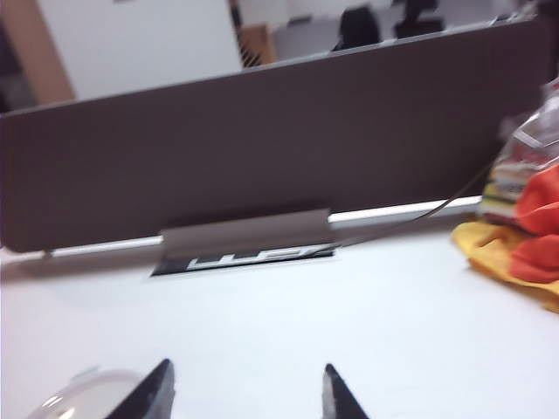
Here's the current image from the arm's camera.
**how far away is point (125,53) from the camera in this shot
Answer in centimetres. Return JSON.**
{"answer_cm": 192.3}

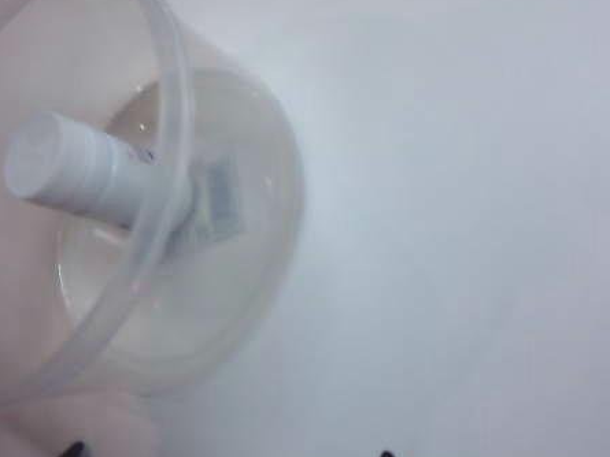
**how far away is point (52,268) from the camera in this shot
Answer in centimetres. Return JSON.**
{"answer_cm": 30.2}

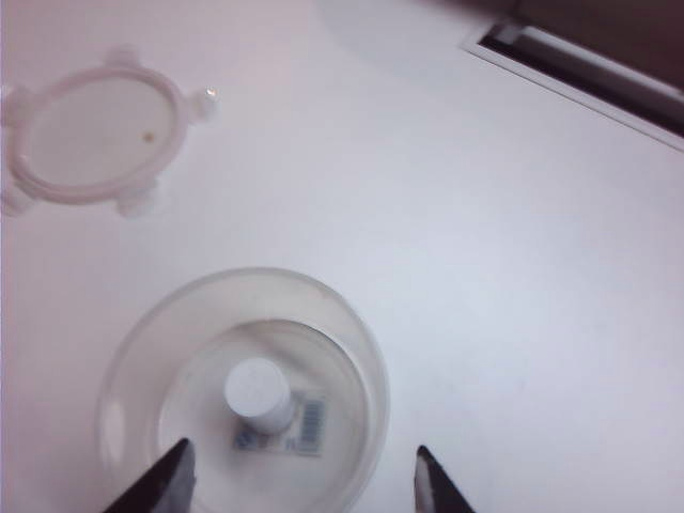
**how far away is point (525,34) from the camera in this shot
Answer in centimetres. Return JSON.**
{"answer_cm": 48.8}

